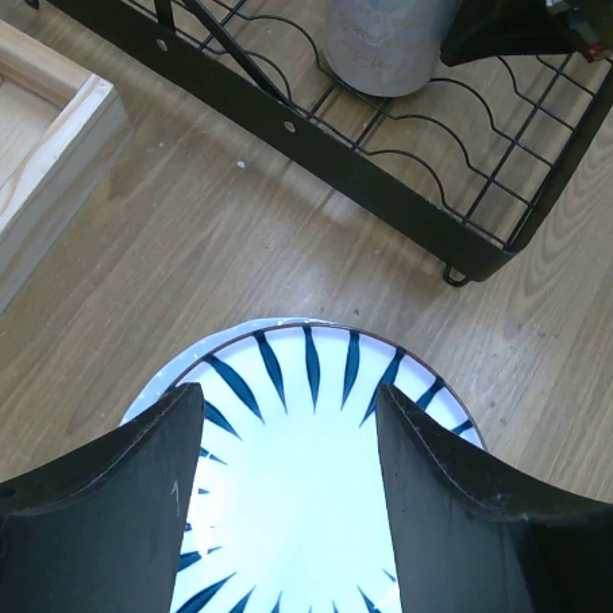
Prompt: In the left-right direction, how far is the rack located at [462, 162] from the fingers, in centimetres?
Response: Just about 12 cm to the right.

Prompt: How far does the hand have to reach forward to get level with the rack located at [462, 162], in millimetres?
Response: Something like 262 mm.

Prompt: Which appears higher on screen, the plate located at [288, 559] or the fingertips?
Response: The fingertips are higher in the photo.

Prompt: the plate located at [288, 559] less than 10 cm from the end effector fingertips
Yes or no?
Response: no

